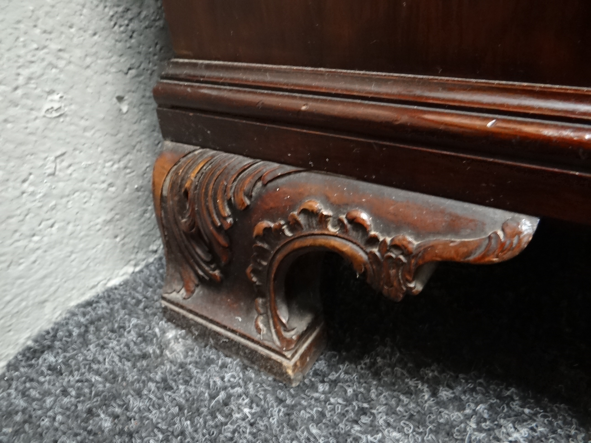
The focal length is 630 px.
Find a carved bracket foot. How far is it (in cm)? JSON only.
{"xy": [286, 228], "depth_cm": 36.2}
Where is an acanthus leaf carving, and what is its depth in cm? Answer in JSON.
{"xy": [207, 212], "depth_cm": 38.9}
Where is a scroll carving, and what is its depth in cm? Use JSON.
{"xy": [362, 254], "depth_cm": 34.0}
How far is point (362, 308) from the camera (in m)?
0.45
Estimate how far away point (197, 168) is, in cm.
39.4
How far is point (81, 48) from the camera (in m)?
0.42
